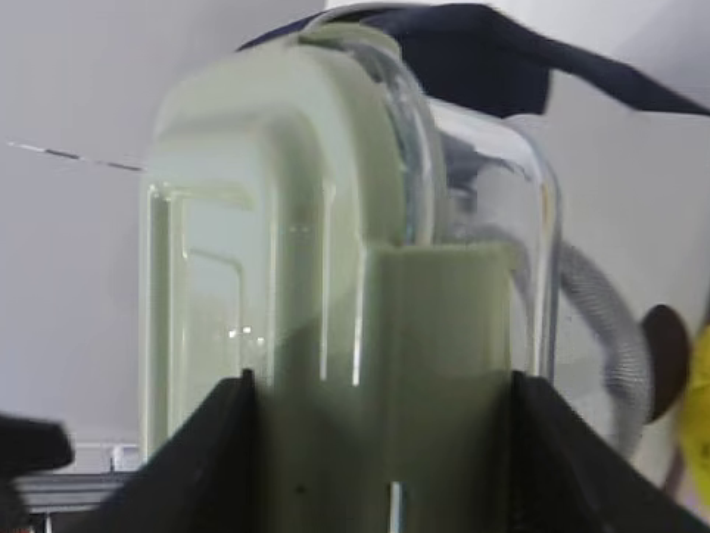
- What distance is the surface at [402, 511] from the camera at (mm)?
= 96
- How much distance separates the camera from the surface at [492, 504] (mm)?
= 106
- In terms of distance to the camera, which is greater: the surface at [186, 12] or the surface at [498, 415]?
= surface at [186, 12]
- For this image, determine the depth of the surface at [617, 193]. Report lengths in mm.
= 296
